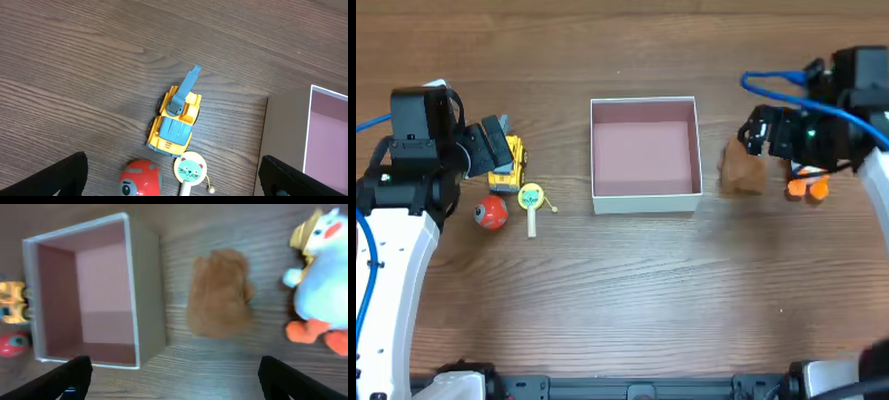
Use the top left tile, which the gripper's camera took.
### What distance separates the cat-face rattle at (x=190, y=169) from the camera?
26.9 centimetres

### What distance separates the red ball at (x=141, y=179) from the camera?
22.0 centimetres

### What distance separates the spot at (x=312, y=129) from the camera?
33.2 centimetres

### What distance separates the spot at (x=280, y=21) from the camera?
37.7 centimetres

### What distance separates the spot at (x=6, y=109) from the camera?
26.1 centimetres

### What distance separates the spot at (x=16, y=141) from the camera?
25.5 centimetres

